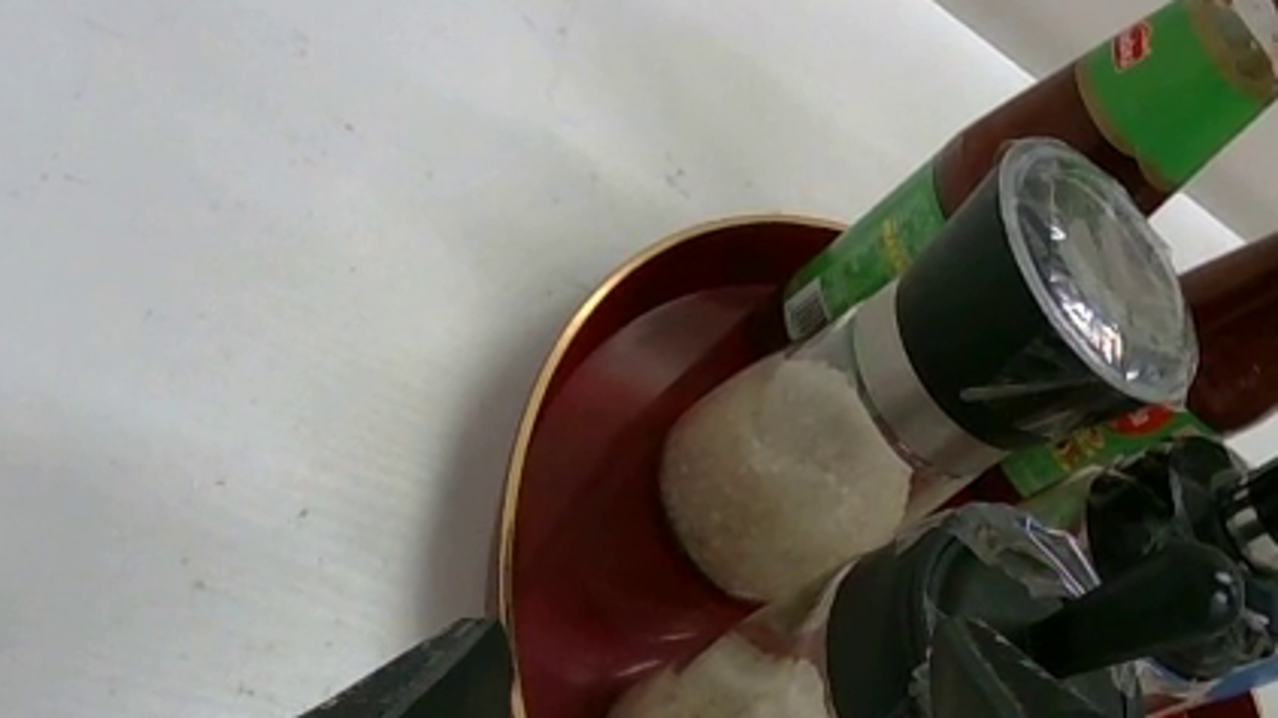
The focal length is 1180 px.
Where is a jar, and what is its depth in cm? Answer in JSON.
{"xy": [1034, 322], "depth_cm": 22.9}
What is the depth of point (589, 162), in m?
0.365
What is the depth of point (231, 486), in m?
0.253
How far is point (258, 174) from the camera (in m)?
0.289
